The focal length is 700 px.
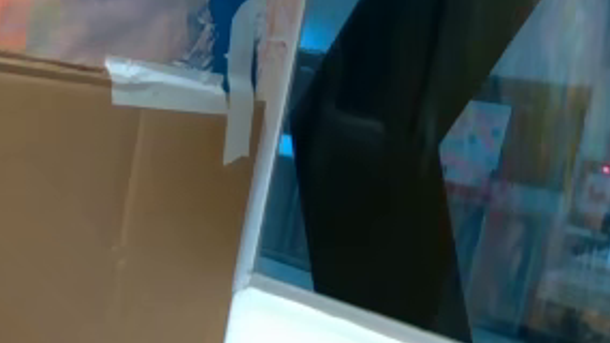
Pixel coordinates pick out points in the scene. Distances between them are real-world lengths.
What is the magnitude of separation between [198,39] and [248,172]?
19.9 centimetres

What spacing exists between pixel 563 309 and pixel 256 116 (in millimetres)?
413

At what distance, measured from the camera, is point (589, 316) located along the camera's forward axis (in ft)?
2.456

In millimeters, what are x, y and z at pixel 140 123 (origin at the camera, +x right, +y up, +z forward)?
(-169, 49, 702)

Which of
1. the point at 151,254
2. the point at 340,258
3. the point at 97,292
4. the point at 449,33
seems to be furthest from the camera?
the point at 340,258

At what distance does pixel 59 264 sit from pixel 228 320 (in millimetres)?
326

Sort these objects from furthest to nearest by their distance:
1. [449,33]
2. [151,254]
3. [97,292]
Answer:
[449,33] → [151,254] → [97,292]

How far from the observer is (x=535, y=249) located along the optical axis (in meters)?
0.776

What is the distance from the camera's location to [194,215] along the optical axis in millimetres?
808

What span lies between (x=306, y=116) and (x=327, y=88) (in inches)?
1.82

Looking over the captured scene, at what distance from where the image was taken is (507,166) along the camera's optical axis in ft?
2.603

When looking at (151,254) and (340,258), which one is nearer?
(151,254)

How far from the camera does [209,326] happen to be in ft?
2.888

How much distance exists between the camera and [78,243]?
0.659m

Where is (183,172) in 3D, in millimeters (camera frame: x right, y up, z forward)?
(-138, -2, 777)

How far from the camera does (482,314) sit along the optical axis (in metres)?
0.802

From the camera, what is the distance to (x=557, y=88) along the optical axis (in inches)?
30.37

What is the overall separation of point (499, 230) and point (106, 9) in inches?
18.89

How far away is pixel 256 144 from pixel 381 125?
0.157 m

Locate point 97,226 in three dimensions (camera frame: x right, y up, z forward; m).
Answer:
(-0.208, -0.055, 0.678)

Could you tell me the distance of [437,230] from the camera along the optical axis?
829 millimetres

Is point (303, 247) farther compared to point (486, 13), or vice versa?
point (303, 247)
